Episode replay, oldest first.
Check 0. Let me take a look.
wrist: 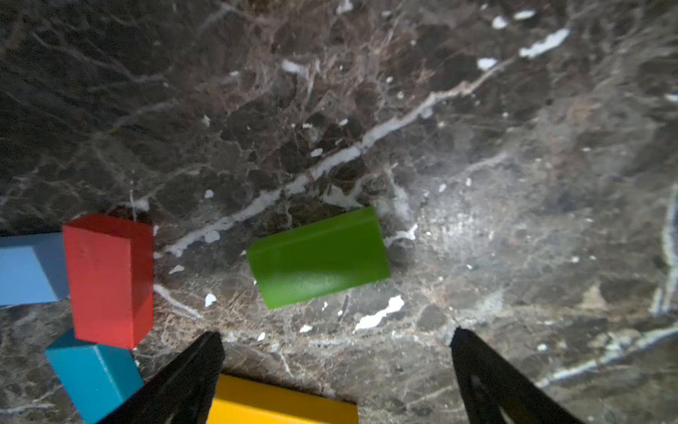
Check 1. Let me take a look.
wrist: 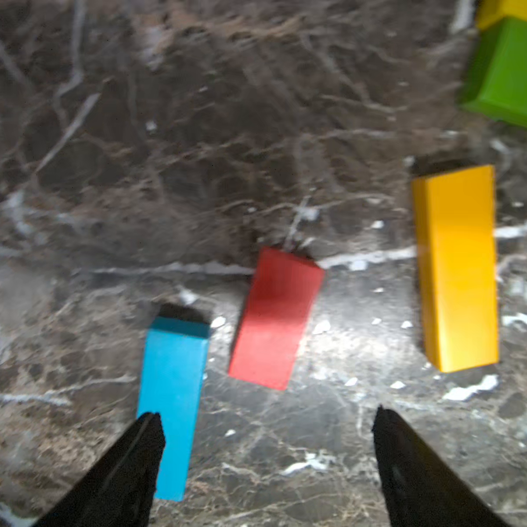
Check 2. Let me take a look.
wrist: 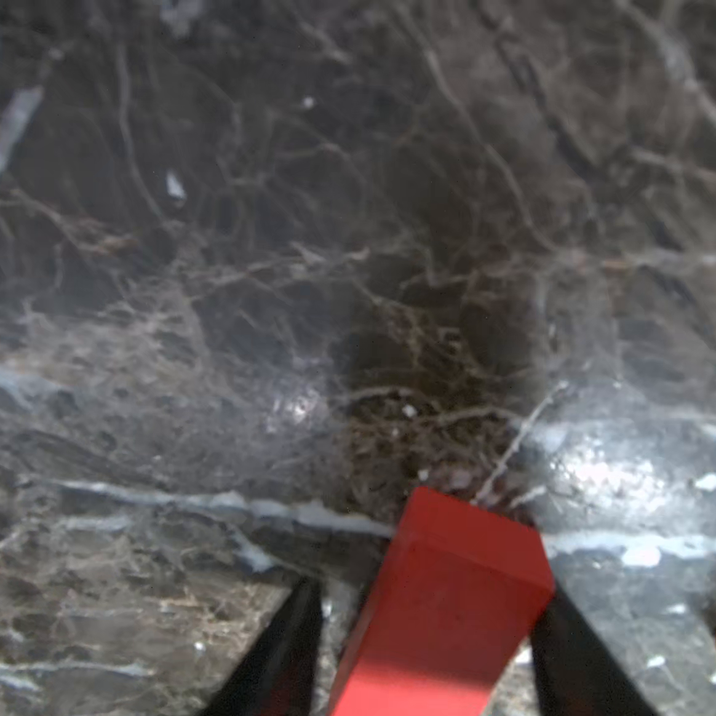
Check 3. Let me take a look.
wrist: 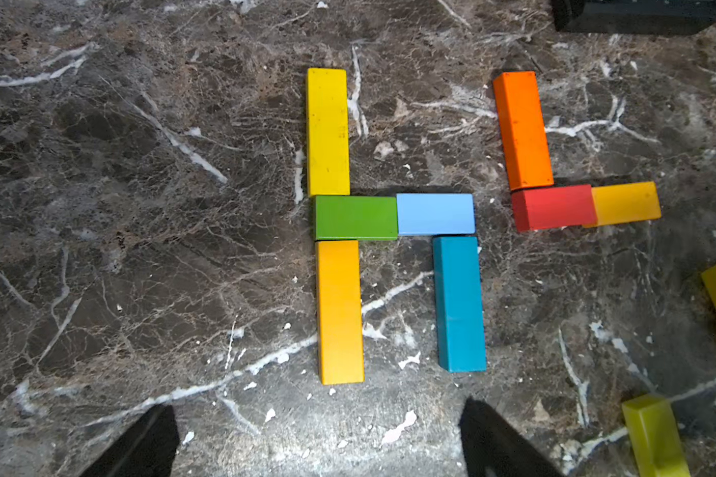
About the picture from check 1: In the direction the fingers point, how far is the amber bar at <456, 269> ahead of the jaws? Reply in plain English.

5.6 centimeters ahead.

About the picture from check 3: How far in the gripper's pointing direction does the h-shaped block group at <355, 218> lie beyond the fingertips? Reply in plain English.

15.9 centimeters from the fingertips.

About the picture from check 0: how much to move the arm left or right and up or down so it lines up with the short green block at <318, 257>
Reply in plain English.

Roughly 0.6 centimeters left and 2.3 centimeters up.

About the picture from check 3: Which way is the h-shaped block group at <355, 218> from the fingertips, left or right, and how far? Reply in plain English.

I'd say 3.0 centimeters right.

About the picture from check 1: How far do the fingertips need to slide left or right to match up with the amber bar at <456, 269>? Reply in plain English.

Should be 8.8 centimeters right.

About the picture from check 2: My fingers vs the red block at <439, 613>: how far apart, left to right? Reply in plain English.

Roughly 0.4 centimeters right.

